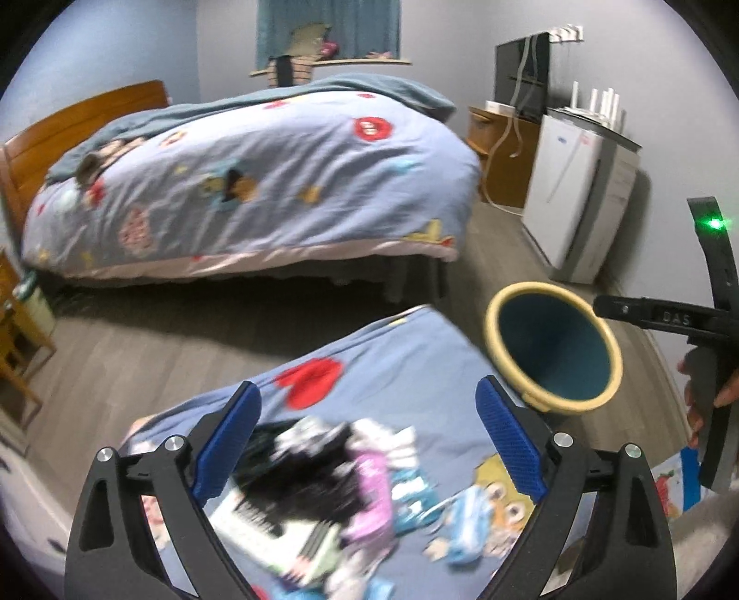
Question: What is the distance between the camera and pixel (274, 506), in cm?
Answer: The depth is 19.9cm.

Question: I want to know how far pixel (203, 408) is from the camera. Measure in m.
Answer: That's 0.308m.

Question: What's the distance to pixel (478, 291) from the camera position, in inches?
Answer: Roughly 33.4in from the viewpoint.

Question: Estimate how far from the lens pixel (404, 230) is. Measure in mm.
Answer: About 425mm.

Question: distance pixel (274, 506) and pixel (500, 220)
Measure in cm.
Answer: My estimate is 137.9cm.

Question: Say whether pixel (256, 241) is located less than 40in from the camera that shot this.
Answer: Yes.

